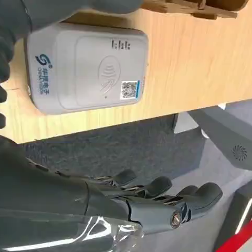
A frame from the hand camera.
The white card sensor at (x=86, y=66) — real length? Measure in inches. 5.1 inches
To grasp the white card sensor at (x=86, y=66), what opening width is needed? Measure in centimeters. 8.7 centimeters
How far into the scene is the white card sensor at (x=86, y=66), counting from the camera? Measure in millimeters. 231 millimeters
